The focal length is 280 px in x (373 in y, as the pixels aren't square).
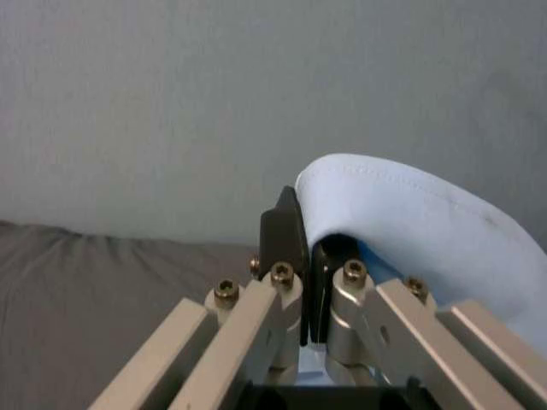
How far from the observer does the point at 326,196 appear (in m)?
0.120

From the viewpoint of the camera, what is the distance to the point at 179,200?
45.7 cm

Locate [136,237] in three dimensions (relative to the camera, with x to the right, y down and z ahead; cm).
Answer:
(-25.0, 4.3, 51.2)

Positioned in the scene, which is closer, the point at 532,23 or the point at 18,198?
the point at 532,23

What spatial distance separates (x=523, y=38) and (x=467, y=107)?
7.0cm

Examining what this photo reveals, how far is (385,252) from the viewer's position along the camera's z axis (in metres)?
0.120

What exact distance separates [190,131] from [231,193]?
9.4cm

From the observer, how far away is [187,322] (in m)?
0.072

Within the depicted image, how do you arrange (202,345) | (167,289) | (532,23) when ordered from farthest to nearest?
(167,289), (532,23), (202,345)

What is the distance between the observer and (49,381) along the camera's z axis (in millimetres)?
319

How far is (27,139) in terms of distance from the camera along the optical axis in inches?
16.54

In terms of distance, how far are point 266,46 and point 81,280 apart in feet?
1.222

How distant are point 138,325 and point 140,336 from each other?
0.054 feet

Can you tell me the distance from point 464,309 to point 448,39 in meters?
0.328

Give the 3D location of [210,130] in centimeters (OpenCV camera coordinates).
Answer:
(-8.6, -8.1, 39.1)

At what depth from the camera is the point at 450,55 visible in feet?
1.057

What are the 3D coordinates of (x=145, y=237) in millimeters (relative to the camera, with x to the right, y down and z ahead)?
(-231, 43, 509)

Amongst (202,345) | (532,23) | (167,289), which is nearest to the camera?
(202,345)

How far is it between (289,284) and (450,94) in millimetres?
353

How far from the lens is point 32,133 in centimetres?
41.5

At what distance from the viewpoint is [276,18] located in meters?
0.319

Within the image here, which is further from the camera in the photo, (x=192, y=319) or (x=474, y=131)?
(x=474, y=131)

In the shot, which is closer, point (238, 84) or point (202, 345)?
point (202, 345)
